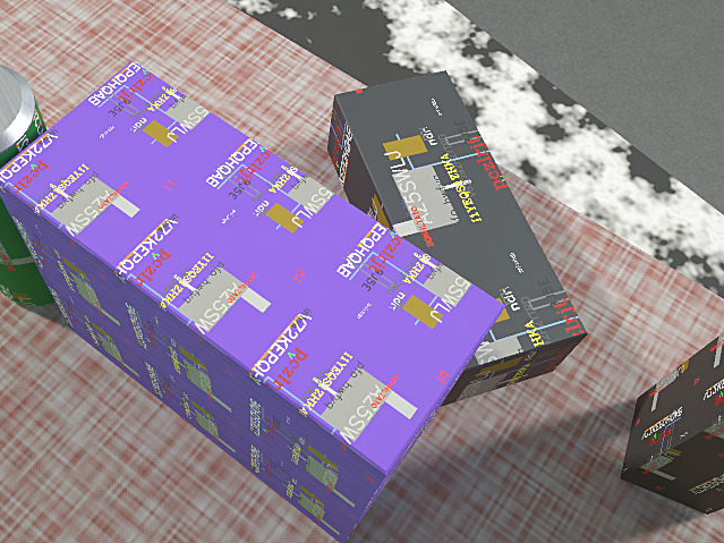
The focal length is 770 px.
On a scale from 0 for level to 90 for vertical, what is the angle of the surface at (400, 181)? 0°
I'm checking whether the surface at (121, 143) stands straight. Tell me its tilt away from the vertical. 90°
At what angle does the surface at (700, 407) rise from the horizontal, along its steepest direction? 90°
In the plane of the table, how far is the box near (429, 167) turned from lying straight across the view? 70°
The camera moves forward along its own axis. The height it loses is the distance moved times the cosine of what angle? 29°
